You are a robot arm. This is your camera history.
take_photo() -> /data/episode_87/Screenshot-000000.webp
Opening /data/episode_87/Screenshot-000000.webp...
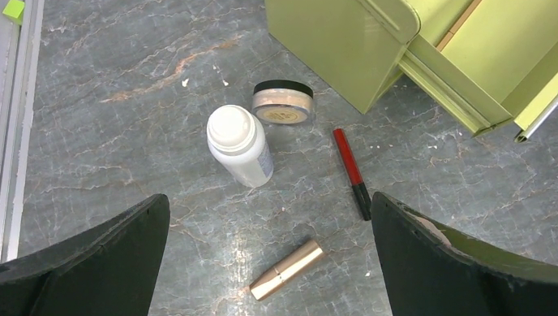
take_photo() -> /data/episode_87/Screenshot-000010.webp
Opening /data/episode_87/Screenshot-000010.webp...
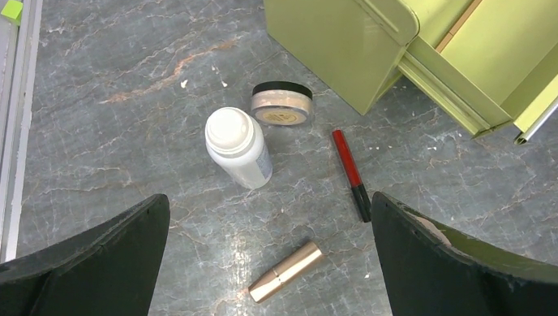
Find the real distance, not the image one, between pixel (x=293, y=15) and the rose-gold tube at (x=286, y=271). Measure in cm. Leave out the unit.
24.4

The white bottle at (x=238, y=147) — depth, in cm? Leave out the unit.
23.7

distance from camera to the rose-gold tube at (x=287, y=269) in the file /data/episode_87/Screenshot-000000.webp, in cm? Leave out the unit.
34.0

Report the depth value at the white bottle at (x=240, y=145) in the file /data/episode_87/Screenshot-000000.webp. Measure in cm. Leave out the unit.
23.8

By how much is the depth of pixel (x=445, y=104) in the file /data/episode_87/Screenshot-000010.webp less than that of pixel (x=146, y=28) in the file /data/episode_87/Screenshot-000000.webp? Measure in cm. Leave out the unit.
13.1

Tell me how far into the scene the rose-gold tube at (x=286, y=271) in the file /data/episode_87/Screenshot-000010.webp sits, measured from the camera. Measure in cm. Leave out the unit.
33.9

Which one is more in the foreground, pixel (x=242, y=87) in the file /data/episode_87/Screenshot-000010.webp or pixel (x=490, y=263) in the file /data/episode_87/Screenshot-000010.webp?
pixel (x=490, y=263) in the file /data/episode_87/Screenshot-000010.webp

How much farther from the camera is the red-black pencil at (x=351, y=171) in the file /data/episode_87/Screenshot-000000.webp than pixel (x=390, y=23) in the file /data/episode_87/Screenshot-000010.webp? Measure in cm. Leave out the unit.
13.0

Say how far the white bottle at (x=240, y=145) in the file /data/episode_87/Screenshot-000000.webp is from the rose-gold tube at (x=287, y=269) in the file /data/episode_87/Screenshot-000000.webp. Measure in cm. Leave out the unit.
15.8

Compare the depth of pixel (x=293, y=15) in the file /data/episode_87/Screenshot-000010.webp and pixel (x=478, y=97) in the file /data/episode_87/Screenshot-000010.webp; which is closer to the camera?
pixel (x=478, y=97) in the file /data/episode_87/Screenshot-000010.webp

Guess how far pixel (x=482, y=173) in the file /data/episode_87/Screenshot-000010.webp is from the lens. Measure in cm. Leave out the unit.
36.8

